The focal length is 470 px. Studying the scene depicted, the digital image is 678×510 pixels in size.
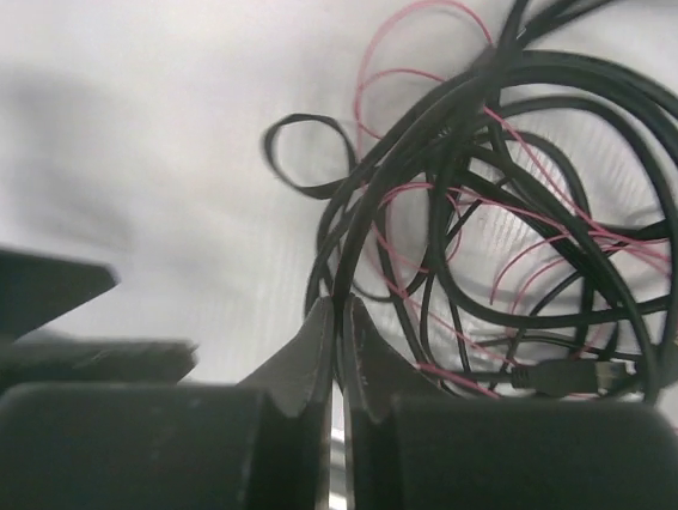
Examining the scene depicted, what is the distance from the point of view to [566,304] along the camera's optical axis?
218 mm

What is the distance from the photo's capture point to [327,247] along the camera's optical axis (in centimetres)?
21.7

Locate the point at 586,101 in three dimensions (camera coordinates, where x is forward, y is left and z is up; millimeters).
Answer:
(198, -106, 66)

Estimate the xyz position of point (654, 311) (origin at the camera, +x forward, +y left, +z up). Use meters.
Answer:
(0.199, -0.136, -0.025)

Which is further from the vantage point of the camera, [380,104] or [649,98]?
[380,104]

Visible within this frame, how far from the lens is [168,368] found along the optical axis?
18.2cm

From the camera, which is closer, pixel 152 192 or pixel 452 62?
pixel 452 62

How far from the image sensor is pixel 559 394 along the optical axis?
0.206 meters

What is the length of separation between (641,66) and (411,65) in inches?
3.80

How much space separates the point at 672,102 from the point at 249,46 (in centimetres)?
18.8

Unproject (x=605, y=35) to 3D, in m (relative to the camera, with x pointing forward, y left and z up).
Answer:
(0.196, -0.113, 0.093)

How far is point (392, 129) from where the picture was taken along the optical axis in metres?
0.209

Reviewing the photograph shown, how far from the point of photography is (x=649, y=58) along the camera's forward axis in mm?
194

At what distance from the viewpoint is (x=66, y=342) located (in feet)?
0.512

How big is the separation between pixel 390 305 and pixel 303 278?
4.8 cm

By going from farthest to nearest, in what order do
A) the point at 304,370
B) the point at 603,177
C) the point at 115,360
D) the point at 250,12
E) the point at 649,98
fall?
the point at 250,12, the point at 603,177, the point at 649,98, the point at 115,360, the point at 304,370

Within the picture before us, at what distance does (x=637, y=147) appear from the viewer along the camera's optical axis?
0.197 m

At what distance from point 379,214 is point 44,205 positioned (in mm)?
199

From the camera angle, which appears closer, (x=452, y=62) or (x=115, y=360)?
(x=115, y=360)

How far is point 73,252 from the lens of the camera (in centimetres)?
27.5

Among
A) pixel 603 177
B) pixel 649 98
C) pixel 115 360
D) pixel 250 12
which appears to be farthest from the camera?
pixel 250 12

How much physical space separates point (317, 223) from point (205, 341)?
97 mm

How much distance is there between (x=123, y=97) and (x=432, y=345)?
20.9 cm
